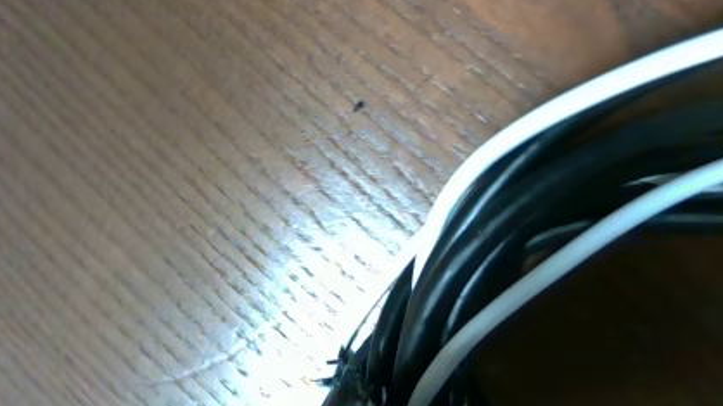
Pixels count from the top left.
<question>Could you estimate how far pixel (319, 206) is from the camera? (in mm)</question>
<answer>Approximately 100 mm.</answer>
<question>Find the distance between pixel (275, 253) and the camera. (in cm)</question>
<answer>Maybe 10.4 cm.</answer>
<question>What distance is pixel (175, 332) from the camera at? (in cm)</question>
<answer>About 11.3 cm from the camera.</answer>
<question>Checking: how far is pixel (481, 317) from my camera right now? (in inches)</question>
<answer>It's roughly 3.2 in from the lens.</answer>
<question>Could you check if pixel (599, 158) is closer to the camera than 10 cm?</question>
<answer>Yes.</answer>
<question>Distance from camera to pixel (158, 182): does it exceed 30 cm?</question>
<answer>No.</answer>
